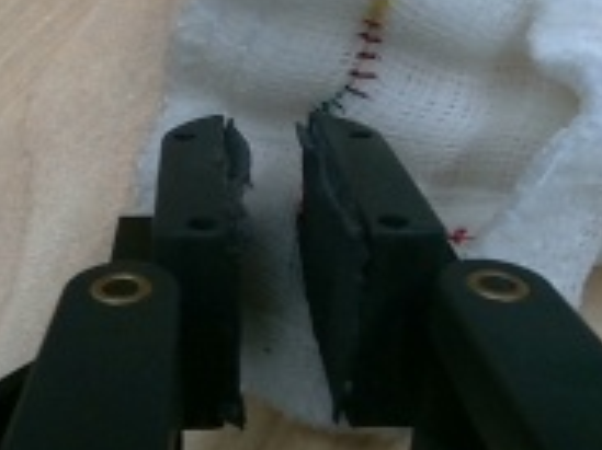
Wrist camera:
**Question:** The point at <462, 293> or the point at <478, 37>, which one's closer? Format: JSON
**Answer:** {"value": "point at <462, 293>"}

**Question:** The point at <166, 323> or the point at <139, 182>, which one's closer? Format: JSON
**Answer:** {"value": "point at <166, 323>"}

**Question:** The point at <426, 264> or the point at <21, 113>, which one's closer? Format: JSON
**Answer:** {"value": "point at <426, 264>"}

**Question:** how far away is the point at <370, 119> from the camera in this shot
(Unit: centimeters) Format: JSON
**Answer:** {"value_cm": 10.1}

